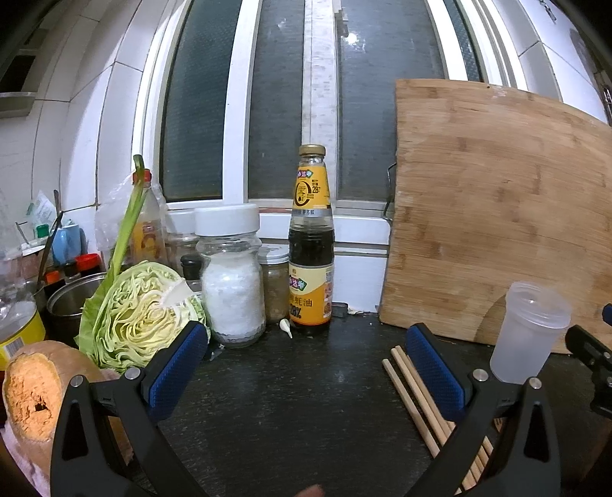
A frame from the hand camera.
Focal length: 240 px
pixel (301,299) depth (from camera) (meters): 0.29
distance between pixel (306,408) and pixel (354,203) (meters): 0.33
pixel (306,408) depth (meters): 0.18
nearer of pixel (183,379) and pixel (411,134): pixel (183,379)
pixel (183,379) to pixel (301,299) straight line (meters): 0.22
